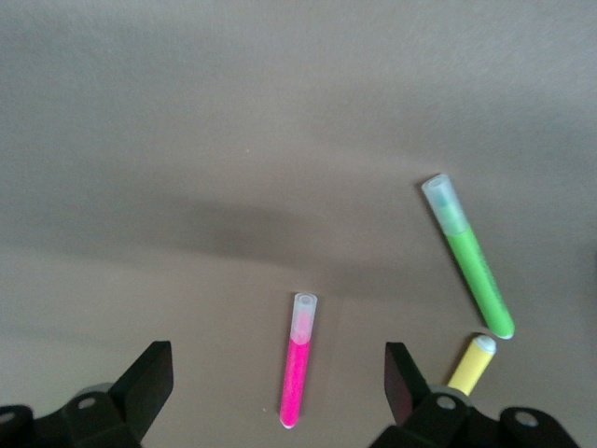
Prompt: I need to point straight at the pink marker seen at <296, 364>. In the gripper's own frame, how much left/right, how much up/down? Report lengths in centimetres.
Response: right 0.6 centimetres and down 5.1 centimetres

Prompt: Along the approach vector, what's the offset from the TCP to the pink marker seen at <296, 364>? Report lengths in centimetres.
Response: 10.5 centimetres

